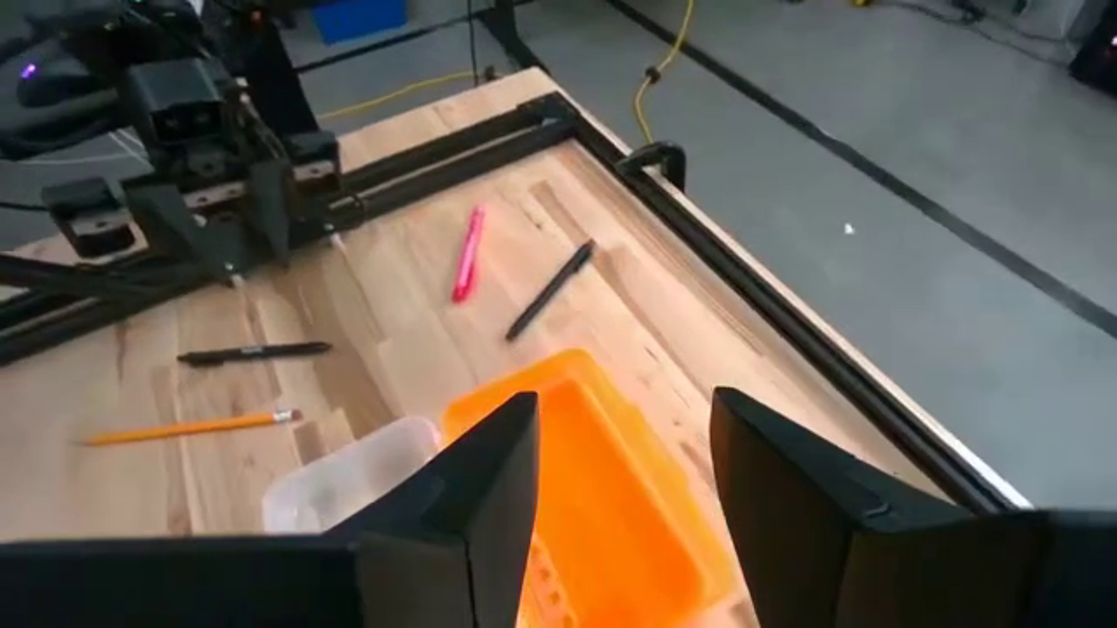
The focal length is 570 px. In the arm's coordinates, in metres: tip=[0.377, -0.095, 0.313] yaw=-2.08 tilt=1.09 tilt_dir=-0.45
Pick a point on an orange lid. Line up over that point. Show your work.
Orange lid: pixel (609, 463)
Spot straight below the gripper: below the image
Offset right in the image ≈ -0.015 m
Offset up in the image ≈ 0.143 m
Image right, in the arm's axes = (cos(yaw), sin(yaw)) = (cos(-2.08), sin(-2.08)) = (-0.487, -0.873)
Image up, in the arm's axes = (-sin(yaw), cos(yaw)) = (0.873, -0.487)
Move = offset right * image right + offset up * image up = -0.015 * (-0.487, -0.873) + 0.143 * (0.873, -0.487) = (0.132, -0.057) m
New position = tip + move = (0.377, -0.095) + (0.132, -0.057) = (0.509, -0.152) m
Length of the move = sqrt(0.132^2 + (-0.057)^2) = 0.144 m
Lined up to begin with (within 0.02 m)? 0.144 >= 0.02, so no
